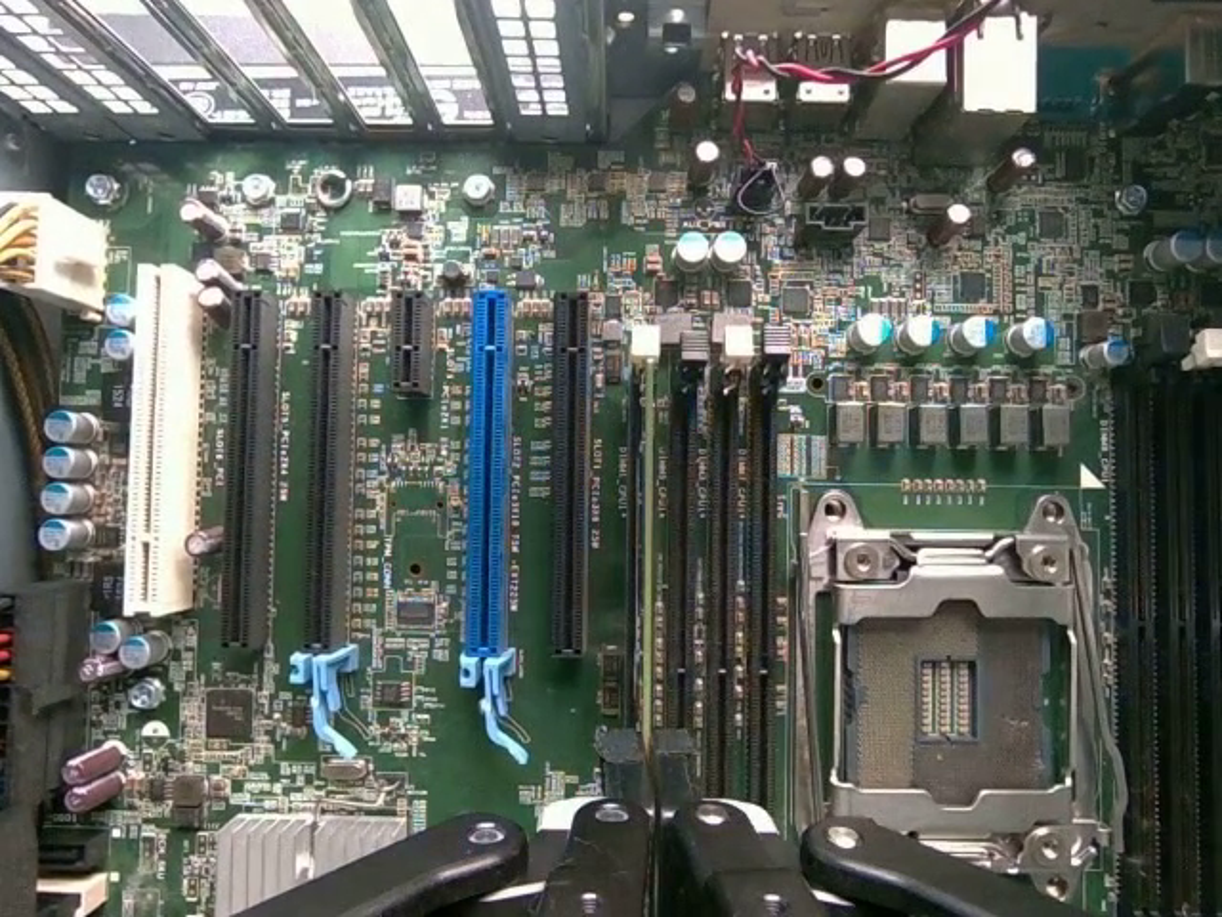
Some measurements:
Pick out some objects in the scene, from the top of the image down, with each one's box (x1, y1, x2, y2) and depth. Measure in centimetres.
- green computer motherboard: [52, 118, 1209, 917]; 18.8 cm
- white power connector: [0, 193, 107, 321]; 18.4 cm

